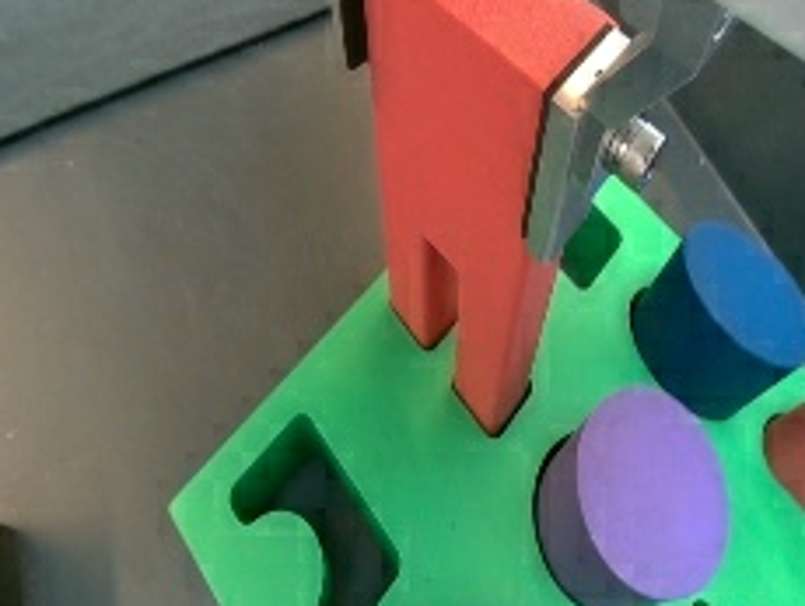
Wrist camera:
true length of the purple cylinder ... 63 mm
